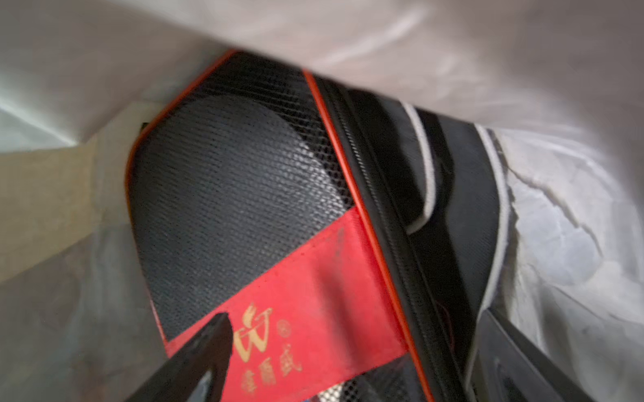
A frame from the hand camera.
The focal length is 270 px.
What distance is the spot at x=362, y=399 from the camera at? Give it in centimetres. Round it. 14
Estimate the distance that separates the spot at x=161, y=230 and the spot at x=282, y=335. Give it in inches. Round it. 4
